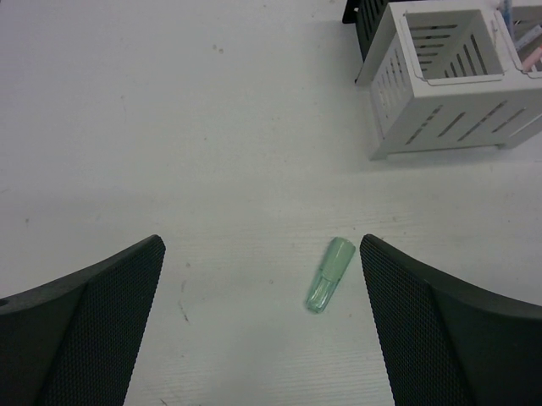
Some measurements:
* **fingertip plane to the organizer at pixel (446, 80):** 187mm
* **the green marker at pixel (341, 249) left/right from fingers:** right: 80mm
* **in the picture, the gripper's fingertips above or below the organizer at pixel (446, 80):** below
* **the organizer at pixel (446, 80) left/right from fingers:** right: 157mm
